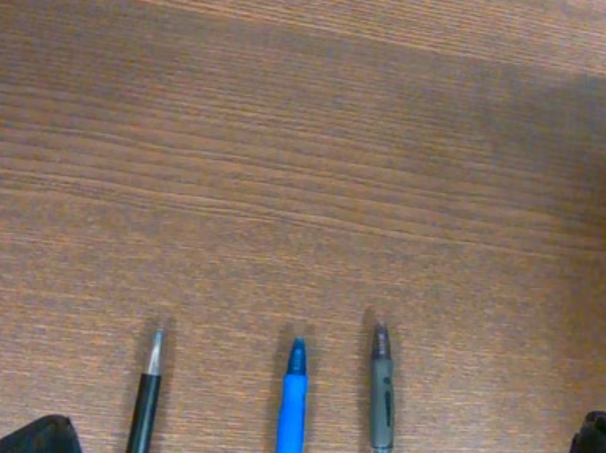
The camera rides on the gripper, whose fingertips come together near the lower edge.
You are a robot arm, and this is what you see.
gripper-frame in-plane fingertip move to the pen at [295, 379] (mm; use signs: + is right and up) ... [-17, -78]
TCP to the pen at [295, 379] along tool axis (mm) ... 113
